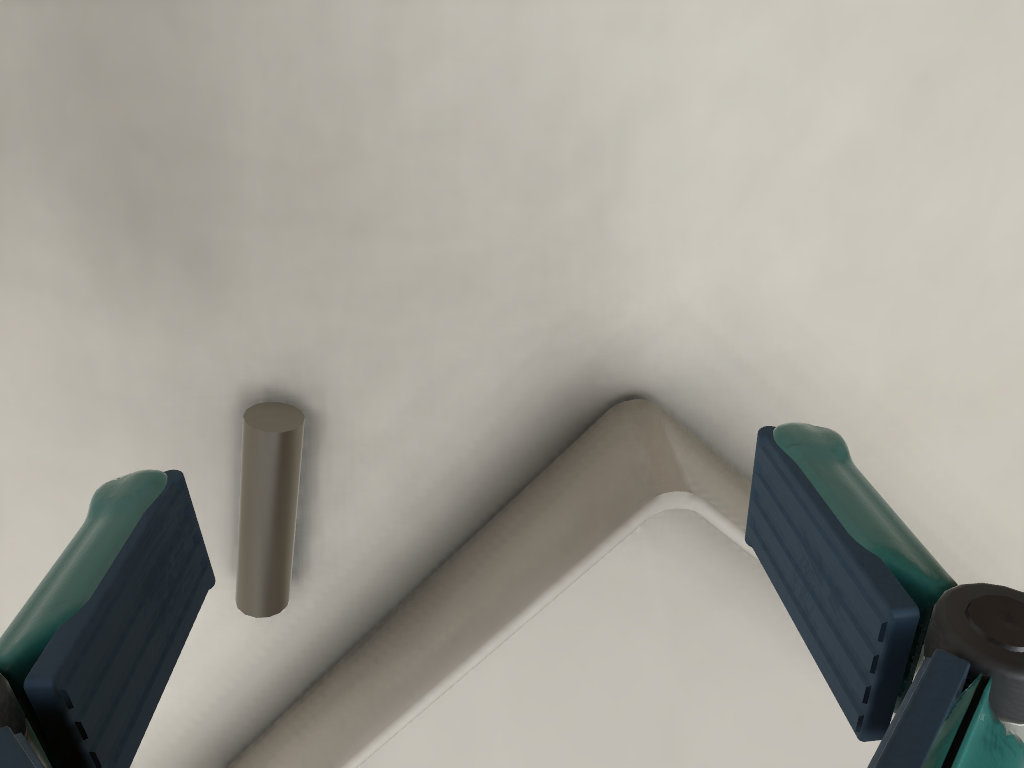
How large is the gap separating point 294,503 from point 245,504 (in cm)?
1.3

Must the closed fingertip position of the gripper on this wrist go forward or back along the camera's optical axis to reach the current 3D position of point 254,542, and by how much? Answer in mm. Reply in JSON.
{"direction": "forward", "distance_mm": 82}

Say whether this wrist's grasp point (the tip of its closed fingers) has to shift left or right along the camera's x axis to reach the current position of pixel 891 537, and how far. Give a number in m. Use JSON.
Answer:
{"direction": "right", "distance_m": 0.057}

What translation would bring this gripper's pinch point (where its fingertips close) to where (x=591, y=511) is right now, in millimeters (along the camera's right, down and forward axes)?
(26, 11, 58)

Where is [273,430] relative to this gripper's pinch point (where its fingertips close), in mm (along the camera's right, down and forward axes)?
(-57, -9, 66)

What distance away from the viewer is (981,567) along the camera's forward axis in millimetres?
260

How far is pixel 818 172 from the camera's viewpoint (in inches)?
7.59

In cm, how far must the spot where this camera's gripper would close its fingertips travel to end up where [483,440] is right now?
8.9

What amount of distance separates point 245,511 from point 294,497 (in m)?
0.01

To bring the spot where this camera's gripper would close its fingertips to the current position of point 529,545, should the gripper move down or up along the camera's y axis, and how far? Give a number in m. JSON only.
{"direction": "down", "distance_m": 0.023}

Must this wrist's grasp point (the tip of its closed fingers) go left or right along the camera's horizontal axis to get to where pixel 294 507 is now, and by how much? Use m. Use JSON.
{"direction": "left", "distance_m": 0.056}

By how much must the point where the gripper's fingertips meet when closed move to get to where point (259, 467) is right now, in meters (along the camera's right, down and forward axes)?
(-0.062, 0.002, 0.070)

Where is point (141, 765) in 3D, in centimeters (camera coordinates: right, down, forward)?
(-13.6, 14.0, 28.0)

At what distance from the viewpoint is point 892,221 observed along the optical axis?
0.20 meters

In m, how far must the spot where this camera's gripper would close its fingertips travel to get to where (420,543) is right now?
0.11

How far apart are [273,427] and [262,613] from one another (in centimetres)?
6.4

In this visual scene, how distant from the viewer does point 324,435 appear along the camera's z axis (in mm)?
220

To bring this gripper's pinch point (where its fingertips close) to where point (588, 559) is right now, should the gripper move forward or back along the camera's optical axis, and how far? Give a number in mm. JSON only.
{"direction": "forward", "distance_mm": 48}

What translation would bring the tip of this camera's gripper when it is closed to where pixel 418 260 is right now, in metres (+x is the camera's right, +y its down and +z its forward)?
(-0.018, -0.053, 0.062)

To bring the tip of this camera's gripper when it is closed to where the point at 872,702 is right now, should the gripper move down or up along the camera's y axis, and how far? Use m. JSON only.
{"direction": "down", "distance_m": 0.020}
